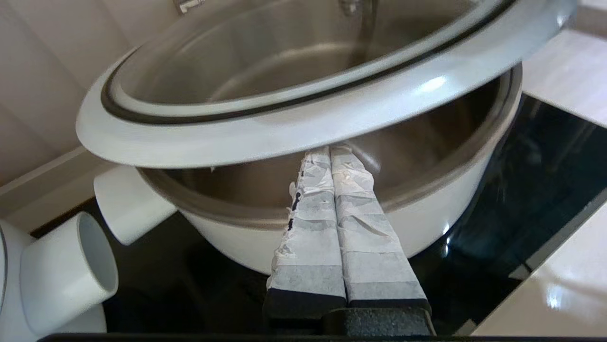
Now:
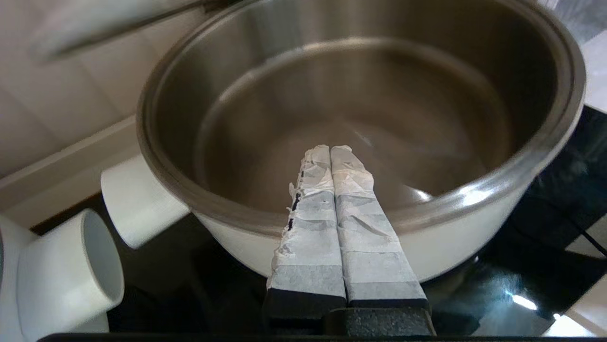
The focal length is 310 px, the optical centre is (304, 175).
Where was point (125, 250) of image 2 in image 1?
[118, 247]
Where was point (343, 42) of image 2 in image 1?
[315, 49]
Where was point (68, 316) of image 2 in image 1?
[67, 306]
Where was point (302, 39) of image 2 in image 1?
[279, 47]
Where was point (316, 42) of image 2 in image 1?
[291, 50]
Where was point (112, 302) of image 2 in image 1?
[107, 293]
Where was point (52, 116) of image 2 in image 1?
[46, 126]
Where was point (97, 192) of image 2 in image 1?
[91, 196]
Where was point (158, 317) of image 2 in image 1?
[151, 309]
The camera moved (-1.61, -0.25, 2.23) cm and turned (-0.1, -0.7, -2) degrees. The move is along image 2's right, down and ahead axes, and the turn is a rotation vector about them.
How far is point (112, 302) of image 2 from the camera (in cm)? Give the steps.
Same point in image 1: (107, 293)
Lens distortion: small
Corrected for the turn = (107, 293) rotated by (0.1, 0.7, 2) degrees = (108, 285)
Parallax in y = 285 - 302 = -17 px
Pixels from centre = 285 - 175 = 110 px
Depth = (focal length * move down - pixels from centre * move ahead) / parallax = (310 * (-0.25) - 110 * 2.23) / (-17) = (-77.5 - 245.3) / (-17) = -322.8 / (-17) = 19.0 cm
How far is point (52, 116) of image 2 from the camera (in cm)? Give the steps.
Same point in image 1: (46, 126)
Lens distortion: small
Corrected for the turn = (46, 126) rotated by (0.1, 0.7, 2) degrees = (54, 117)
Parallax in x = 54 - 52 = 2 px, too small to triangulate
Depth by eye ~ 36.7 cm
